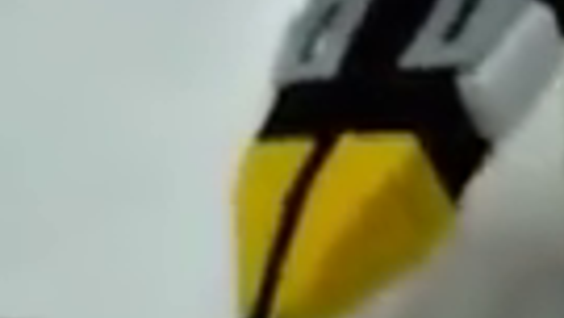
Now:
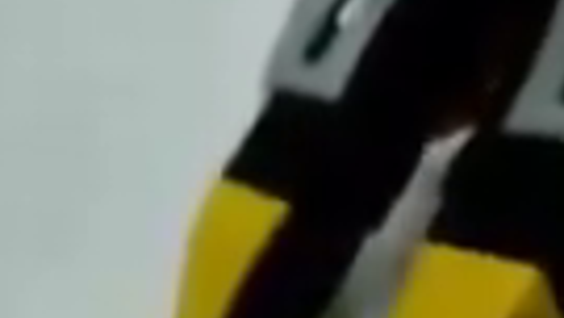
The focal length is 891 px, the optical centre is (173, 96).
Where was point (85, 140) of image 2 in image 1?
out of view
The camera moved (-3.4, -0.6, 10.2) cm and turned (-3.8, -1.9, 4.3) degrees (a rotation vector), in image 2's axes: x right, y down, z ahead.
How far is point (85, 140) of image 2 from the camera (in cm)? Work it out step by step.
Match in image 1: out of view, so can't triangulate
Depth by eye: about 23.4 cm
